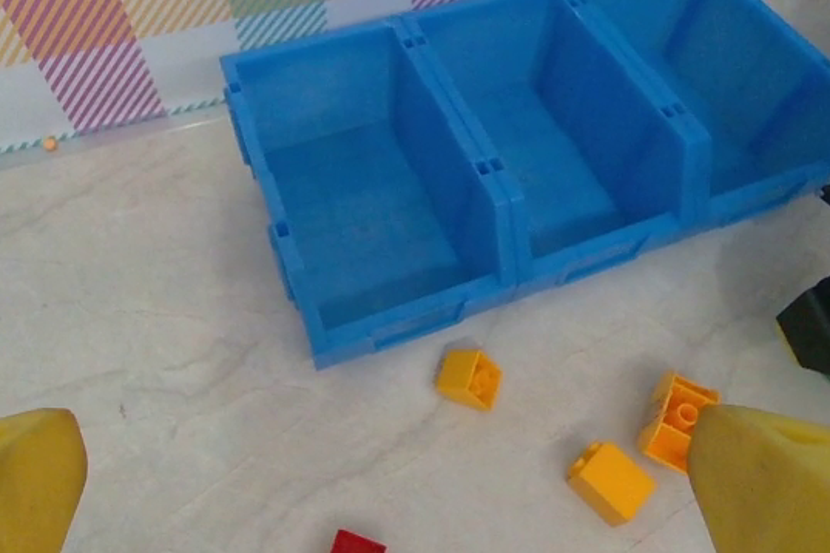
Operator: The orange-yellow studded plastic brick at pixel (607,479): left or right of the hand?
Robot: right
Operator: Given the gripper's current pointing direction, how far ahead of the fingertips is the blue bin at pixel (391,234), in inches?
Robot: around 15.2 inches
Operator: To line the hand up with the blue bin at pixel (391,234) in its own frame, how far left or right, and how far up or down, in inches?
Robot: 0.4 inches right and 6.7 inches down
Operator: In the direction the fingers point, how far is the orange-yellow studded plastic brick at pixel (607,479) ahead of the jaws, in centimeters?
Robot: around 19.9 centimeters
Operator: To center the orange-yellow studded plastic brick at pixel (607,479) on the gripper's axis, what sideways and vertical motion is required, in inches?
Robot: 5.6 inches right and 9.7 inches down
